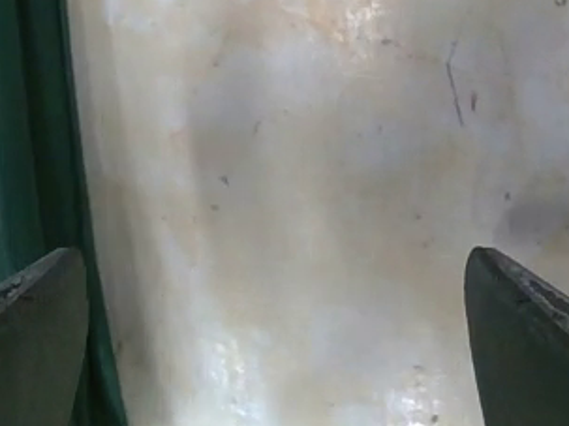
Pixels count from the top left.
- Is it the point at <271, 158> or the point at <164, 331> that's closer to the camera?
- That's the point at <271, 158>.
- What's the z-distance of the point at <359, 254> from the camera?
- 7.0 inches, roughly.
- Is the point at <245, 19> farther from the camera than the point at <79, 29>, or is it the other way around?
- That would be the point at <79, 29>.
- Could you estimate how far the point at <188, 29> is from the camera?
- Roughly 7.2 inches from the viewpoint.
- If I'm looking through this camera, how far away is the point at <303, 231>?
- About 7.3 inches from the camera.
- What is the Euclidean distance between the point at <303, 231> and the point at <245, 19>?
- approx 1.9 inches
